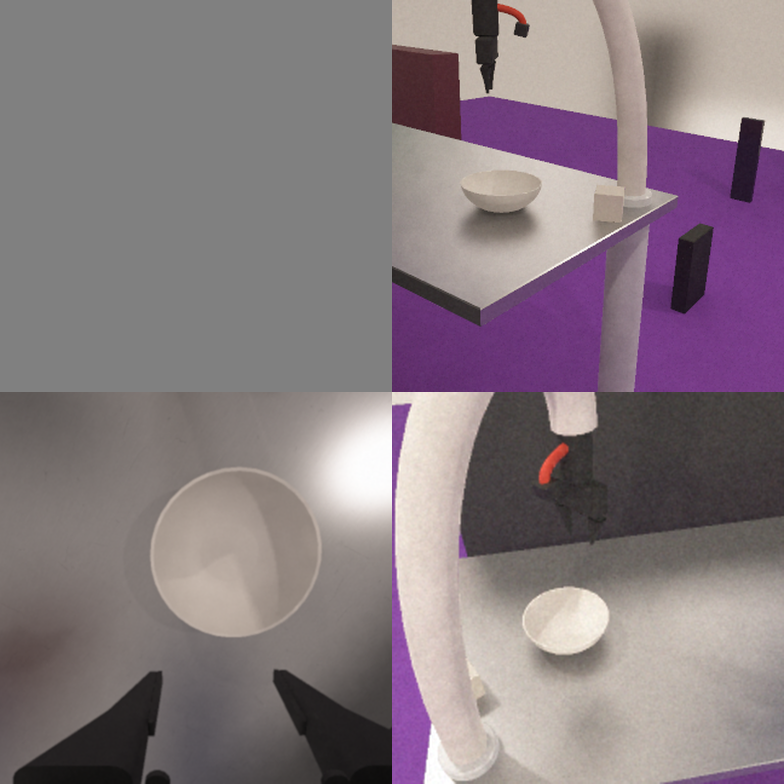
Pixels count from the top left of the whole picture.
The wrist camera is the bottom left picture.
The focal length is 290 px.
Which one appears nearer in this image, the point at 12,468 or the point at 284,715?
the point at 12,468

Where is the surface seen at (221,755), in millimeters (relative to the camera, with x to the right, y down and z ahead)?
(34, 222, 386)

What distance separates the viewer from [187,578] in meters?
0.322

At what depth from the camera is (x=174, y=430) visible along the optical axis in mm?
300

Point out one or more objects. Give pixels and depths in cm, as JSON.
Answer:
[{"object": "bowl", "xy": [236, 551], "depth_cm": 32.4}]

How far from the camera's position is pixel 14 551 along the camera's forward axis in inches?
12.89

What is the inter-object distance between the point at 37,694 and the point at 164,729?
0.564ft

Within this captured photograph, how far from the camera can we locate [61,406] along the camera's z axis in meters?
0.295

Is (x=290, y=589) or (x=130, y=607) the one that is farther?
(x=130, y=607)

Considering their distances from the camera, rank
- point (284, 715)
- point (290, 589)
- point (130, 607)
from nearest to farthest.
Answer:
1. point (290, 589)
2. point (130, 607)
3. point (284, 715)

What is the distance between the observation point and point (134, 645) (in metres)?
0.352

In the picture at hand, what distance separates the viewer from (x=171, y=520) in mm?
289

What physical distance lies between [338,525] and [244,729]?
0.272 m

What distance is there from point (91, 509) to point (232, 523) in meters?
0.156

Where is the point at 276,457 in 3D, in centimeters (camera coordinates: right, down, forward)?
(8.3, -13.6, 30.6)

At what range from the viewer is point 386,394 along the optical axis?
29.4 cm

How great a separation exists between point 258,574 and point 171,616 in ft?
0.368

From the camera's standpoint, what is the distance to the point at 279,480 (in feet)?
0.860
